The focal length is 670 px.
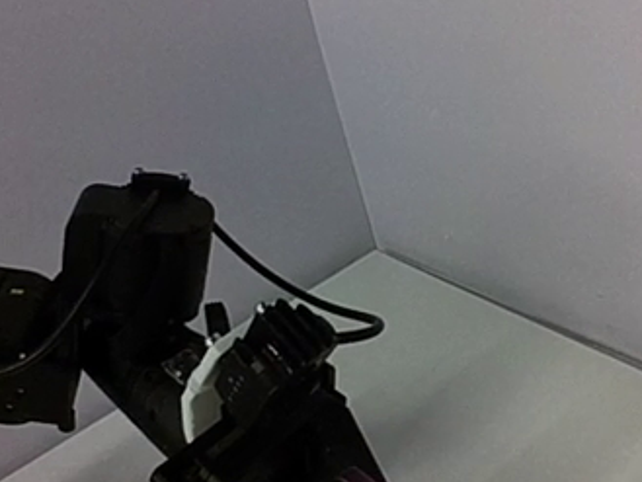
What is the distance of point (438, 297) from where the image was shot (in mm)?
783

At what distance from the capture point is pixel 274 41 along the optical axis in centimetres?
78.6

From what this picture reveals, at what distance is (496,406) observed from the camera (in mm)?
599

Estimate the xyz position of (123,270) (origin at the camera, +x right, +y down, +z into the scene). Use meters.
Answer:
(-0.090, 0.013, 0.299)

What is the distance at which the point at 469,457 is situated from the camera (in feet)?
1.826

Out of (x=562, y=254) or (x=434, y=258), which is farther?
(x=434, y=258)

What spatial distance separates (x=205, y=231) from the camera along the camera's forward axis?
1.000 ft

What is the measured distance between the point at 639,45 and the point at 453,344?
14.63 inches

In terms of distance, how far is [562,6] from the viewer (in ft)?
1.614

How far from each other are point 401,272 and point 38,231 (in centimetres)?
44.6

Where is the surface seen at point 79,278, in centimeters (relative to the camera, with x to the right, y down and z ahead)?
(-11.6, 1.7, 30.8)

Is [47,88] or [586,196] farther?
[47,88]

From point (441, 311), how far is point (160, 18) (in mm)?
457

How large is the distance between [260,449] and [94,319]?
0.109 m

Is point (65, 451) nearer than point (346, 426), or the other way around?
point (346, 426)

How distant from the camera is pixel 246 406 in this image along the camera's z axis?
23.8cm

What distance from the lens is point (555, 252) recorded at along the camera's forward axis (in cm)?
64.2

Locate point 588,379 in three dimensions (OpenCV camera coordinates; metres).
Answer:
(0.250, 0.132, 0.589)

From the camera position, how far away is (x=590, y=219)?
0.580m

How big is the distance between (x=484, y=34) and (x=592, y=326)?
0.314 metres

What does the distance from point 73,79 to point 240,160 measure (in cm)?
22.9

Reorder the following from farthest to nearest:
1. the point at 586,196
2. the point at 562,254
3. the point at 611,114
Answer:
1. the point at 562,254
2. the point at 586,196
3. the point at 611,114

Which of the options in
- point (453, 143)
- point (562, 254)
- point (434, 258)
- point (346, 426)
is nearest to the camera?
point (346, 426)
